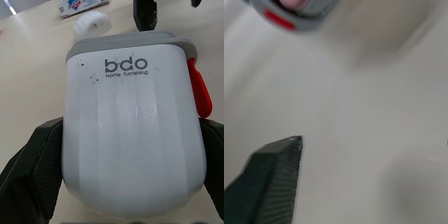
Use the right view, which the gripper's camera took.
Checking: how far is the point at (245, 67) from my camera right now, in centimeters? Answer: Roughly 28.1 cm from the viewpoint.
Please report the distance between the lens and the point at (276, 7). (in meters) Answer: Close to 0.138 m.
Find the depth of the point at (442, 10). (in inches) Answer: I'd say 6.0 in.
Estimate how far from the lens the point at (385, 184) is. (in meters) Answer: I'd estimate 0.125 m.
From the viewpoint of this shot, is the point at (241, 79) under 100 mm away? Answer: nope
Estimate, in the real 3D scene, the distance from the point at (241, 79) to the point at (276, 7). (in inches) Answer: 6.2 in or so.
